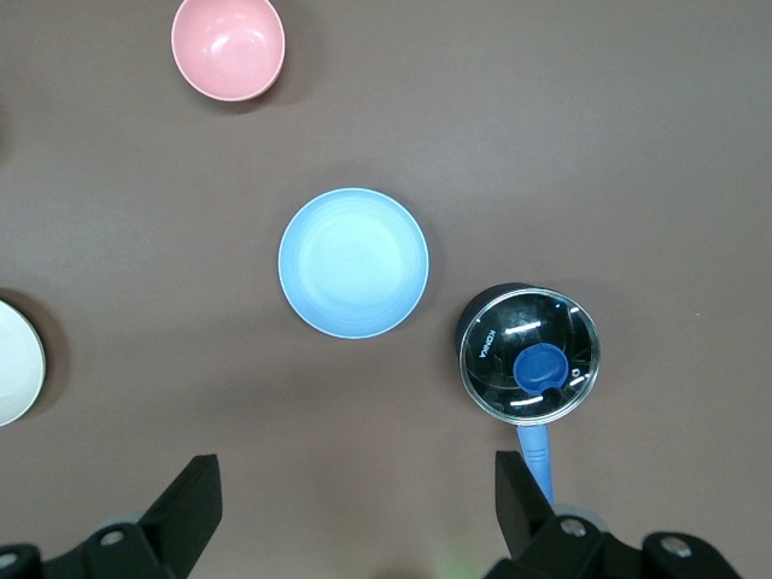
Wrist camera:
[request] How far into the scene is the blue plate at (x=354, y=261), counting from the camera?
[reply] 25.3in
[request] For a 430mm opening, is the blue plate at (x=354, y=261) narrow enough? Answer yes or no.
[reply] yes
